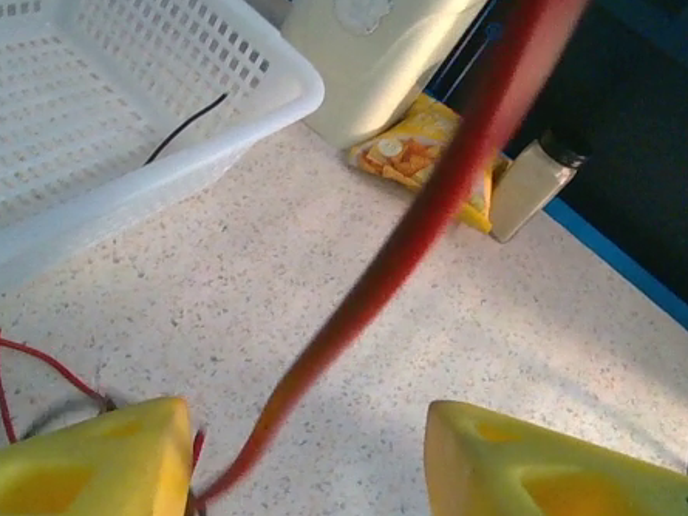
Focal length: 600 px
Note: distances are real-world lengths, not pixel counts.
The Euclidean distance from the point at 251,25 to the point at 594,286 measures 38.8 cm.
Ranking the point at 668,447 and the point at 371,370 by depth, the farther comes out as the point at 668,447.
Measured from the camera, the farther of the point at 251,25 and the point at 319,2 is the point at 319,2.
The photo places the point at 594,286 at a depth of 57.2 cm.
Compared with the point at 588,459, the point at 105,247 is farther from the lens by 28.1 cm.
